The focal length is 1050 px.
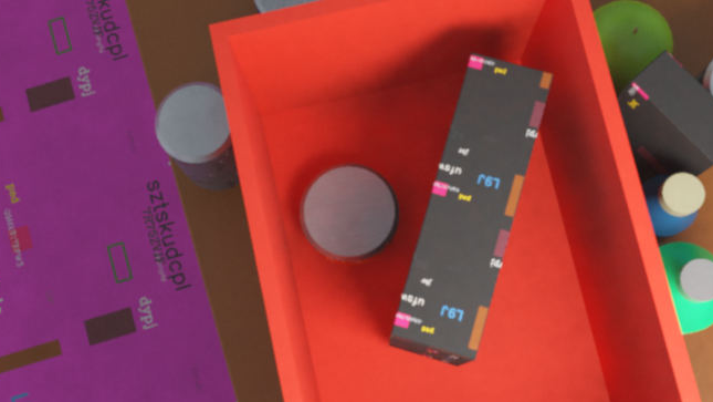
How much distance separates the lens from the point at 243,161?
717 millimetres

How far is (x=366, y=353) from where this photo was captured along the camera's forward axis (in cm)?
90.7

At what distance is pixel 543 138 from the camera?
928 mm

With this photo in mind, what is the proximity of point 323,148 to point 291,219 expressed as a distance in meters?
0.070

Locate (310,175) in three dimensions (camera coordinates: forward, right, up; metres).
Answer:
(0.936, -0.041, 0.023)

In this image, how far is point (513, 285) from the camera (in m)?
0.915

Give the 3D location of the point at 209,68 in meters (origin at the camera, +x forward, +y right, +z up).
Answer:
(0.959, -0.134, 0.121)

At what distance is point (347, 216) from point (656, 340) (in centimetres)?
28.6

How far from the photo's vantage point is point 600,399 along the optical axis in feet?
2.941

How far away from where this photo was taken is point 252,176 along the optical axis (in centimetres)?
71.5

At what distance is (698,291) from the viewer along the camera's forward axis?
2.469 ft

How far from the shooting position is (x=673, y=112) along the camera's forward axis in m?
0.773

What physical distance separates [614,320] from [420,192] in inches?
8.12

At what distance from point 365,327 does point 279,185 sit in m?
0.146

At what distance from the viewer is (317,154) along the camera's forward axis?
939mm

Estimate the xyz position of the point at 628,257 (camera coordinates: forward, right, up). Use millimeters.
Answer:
(734, 187, -39)
